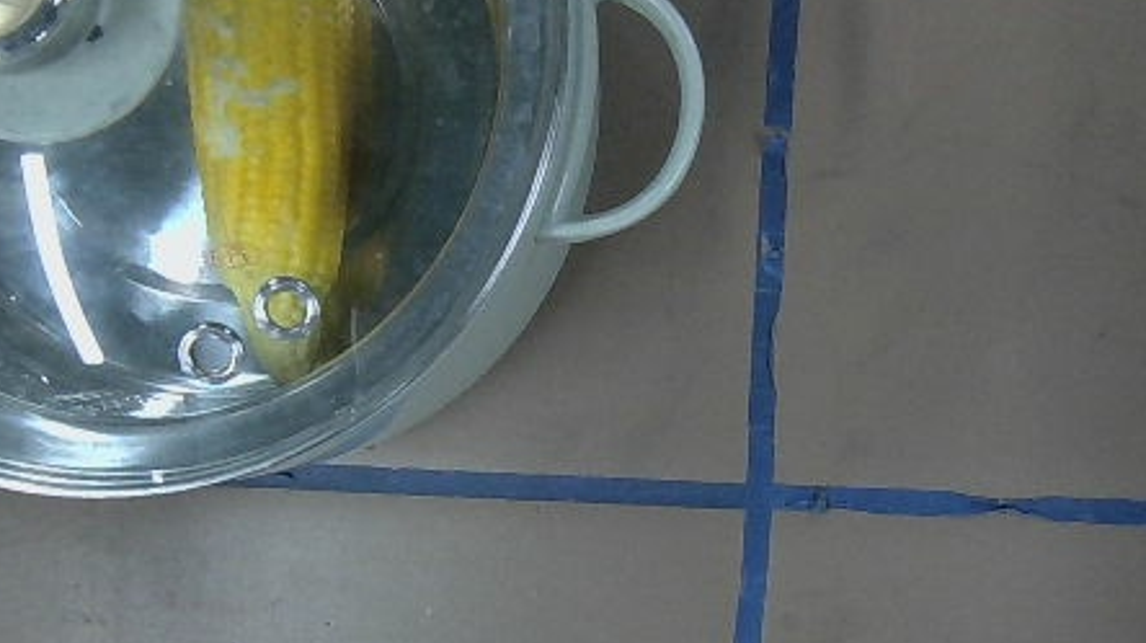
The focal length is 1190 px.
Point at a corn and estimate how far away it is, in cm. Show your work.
Position in the image: (272, 37)
Edge pixels: (194, 123), (351, 111)
Apparent span = sqrt((351 - 194)^2 + (123 - 111)^2) = 157 px
Real span ≈ 4.5 cm
Depth = focal length * real span / apparent span = 1190 * 4.5 / 157 = 34.1 cm
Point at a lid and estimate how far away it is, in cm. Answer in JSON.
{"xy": [89, 207], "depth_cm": 37.2}
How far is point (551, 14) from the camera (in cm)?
30.7
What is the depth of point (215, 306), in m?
0.380
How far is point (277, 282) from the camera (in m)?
0.359
